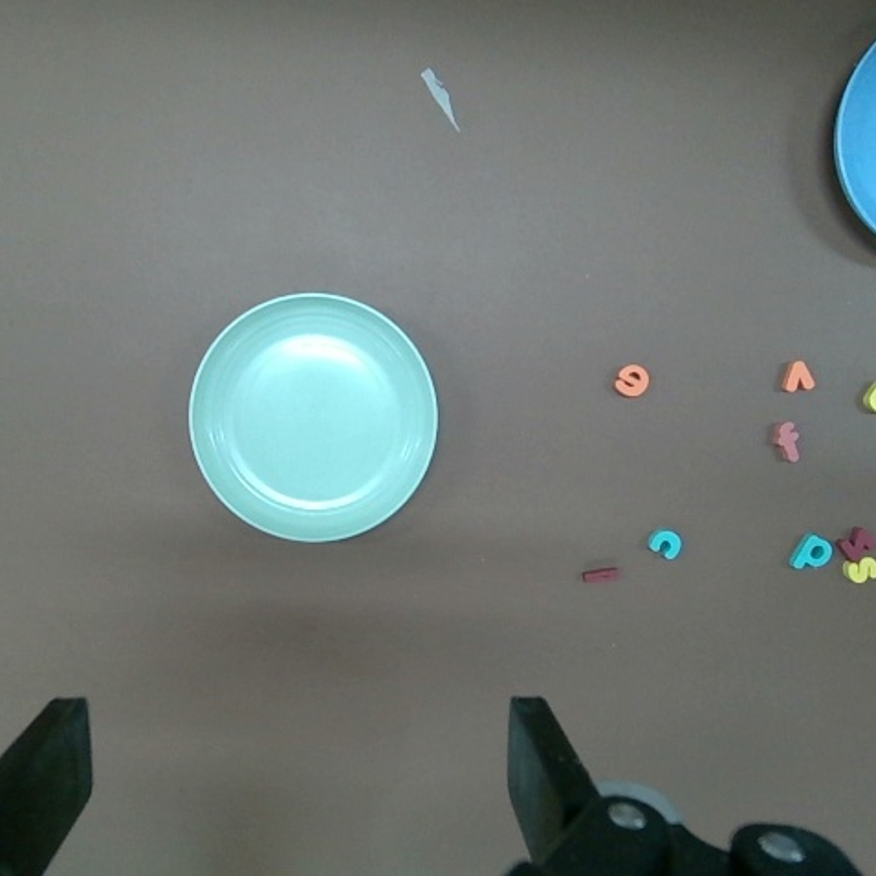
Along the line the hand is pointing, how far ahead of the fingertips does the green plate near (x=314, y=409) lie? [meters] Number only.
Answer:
0.422
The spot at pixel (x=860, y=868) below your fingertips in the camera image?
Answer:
yes
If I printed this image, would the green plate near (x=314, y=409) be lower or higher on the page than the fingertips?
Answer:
higher
